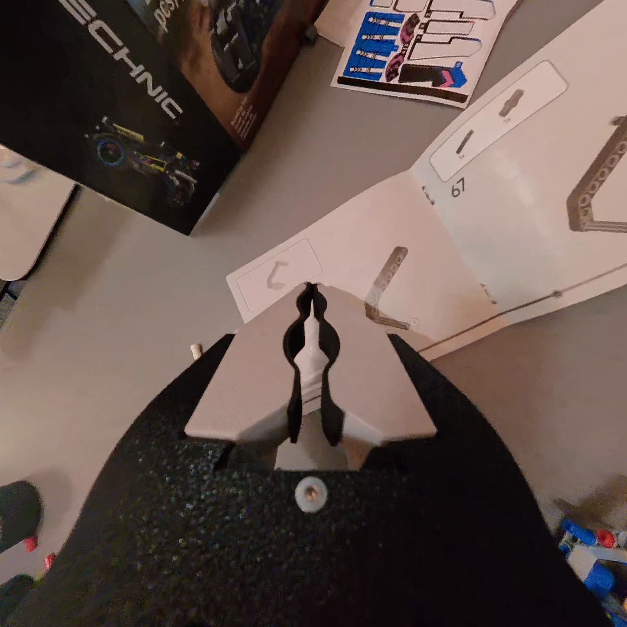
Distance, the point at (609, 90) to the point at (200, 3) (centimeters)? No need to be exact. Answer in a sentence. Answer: Taking depth into account, the point at (609, 90) and the point at (200, 3) are 18 cm apart.
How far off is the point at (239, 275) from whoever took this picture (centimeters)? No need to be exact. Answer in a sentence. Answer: Relative to the camera, the point at (239, 275) sits at a depth of 18 cm.
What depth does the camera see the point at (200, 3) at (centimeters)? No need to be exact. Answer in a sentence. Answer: The point at (200, 3) sits 12 cm from the camera.
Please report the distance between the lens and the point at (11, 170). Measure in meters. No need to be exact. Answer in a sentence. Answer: The distance between the lens and the point at (11, 170) is 0.23 m.
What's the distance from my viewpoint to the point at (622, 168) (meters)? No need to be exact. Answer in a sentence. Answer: The z-distance from the camera to the point at (622, 168) is 0.11 m.
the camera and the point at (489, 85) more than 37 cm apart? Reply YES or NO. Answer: NO.
